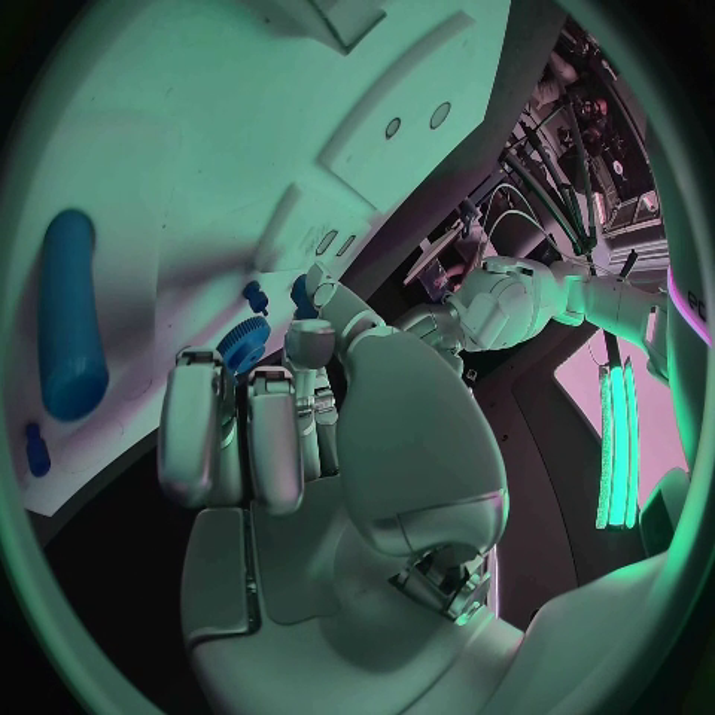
Which has the lower depth value, point (367,178) or point (425,276)?
A: point (367,178)
B: point (425,276)
A: point (367,178)
How far apart, point to point, are point (221,343) and point (307,148)?
A: 0.135 m
B: 0.240 m
C: 0.426 m
A: 0.135 m
How far off is point (307,148) from whoever took this picture?
A: 0.035 m
B: 0.077 m
B: 0.077 m
Let me know the depth of point (210,264).
A: 0.085 m
B: 0.040 m
C: 0.019 m
D: 0.009 m
A: 0.085 m
